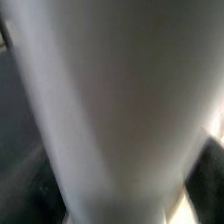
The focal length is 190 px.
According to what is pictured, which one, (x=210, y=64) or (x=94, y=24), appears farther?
(x=210, y=64)

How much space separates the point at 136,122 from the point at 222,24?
43 mm

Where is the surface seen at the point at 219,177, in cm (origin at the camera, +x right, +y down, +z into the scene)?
(3.5, 2.2, 6.1)

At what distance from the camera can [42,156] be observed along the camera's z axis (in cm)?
6.7

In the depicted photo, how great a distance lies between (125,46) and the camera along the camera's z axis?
0.050 metres

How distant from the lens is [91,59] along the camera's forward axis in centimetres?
5.3

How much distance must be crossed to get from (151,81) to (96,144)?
25 millimetres

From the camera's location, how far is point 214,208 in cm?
6.5

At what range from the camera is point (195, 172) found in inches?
2.55

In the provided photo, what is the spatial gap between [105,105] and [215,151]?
0.038m

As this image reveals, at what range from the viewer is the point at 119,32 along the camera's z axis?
0.047 m

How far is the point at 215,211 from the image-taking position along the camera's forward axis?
0.065 meters

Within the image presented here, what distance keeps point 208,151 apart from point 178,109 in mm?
18

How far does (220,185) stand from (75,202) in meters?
0.048

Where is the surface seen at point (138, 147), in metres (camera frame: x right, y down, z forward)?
(0.008, 0.011, 0.058)

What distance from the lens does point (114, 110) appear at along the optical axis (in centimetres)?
5.7

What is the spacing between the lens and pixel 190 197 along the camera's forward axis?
0.231 feet

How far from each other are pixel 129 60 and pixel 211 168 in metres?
0.044

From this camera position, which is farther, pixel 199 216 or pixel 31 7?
pixel 199 216

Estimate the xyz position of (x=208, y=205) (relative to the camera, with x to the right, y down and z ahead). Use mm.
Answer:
(34, 33, 66)
